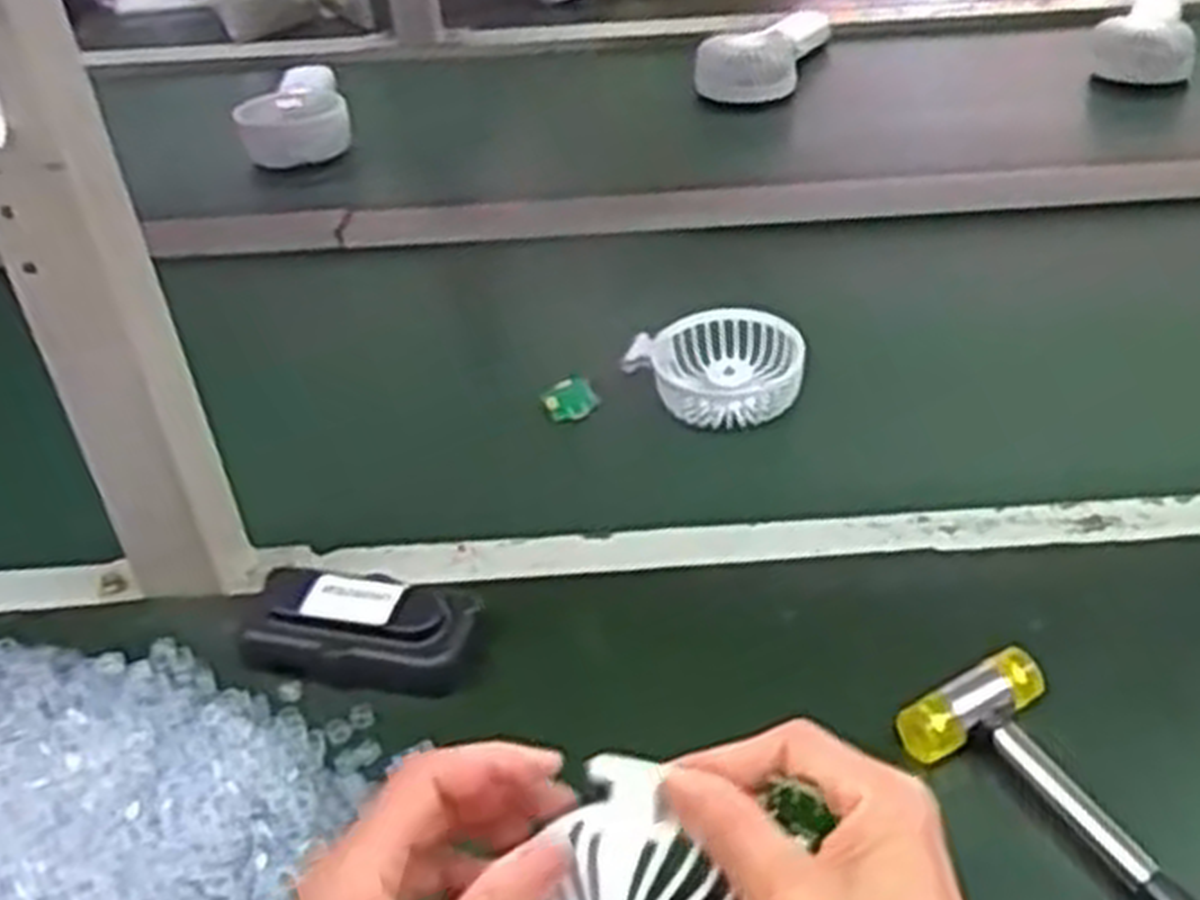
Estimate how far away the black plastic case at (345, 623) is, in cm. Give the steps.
Opposite edges: (245, 622), (477, 649)
Physical size ≈ 10.6 cm
Apparent size = √((477 - 245)² + (649 - 622)²) = 234 px
Focal length ≈ 1310 px
Depth = focal length · physical size / apparent size = 1310 · 10.6 / 234 = 59.3 cm
